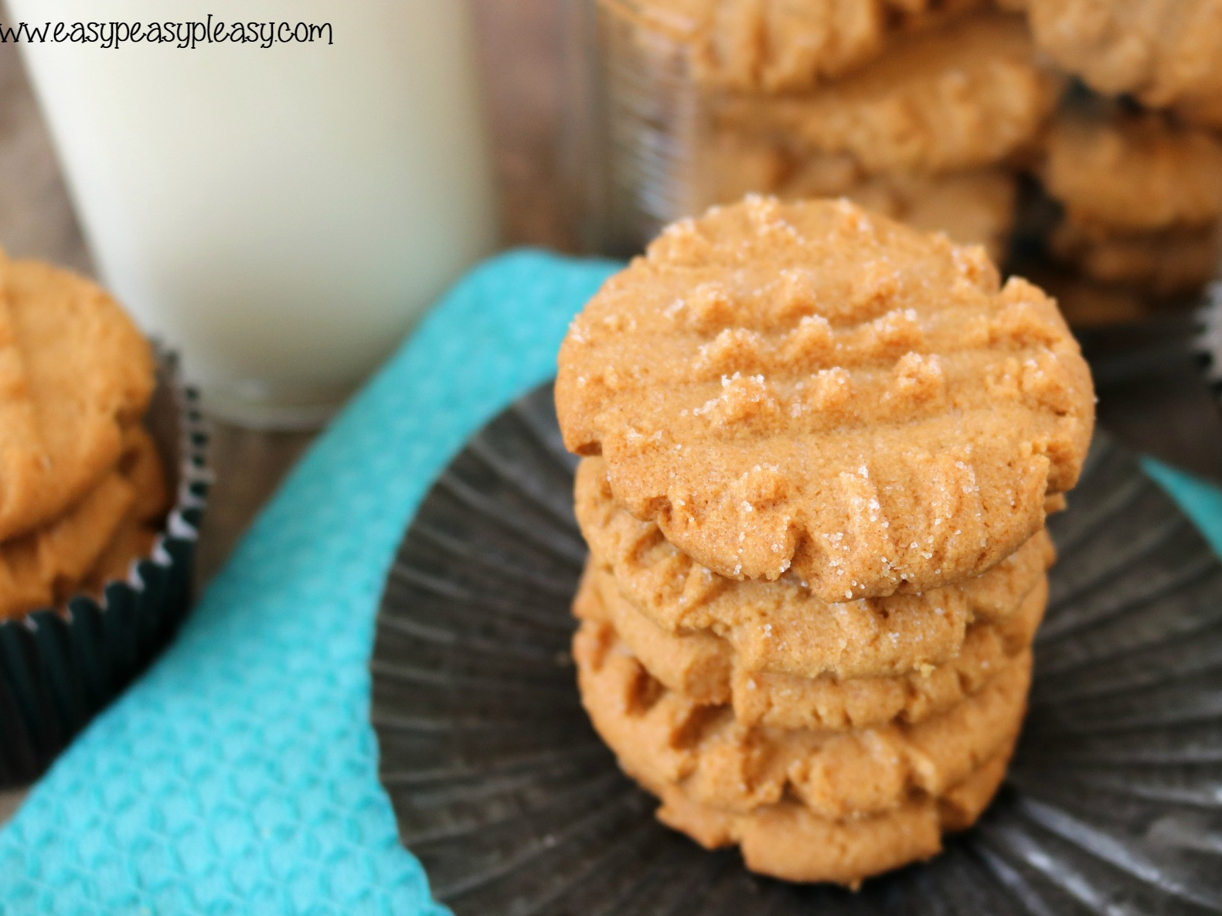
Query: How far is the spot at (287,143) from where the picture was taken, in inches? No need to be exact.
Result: I'd say 10 in.
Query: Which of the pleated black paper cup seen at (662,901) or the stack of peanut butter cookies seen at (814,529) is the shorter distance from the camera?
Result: the stack of peanut butter cookies
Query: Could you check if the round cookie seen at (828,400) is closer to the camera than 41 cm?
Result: Yes
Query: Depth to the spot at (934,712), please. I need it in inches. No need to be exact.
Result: Estimated at 8 in.
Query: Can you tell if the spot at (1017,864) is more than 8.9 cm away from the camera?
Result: Yes
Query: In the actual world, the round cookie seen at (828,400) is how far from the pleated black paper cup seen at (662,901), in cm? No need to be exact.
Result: Just about 6 cm.
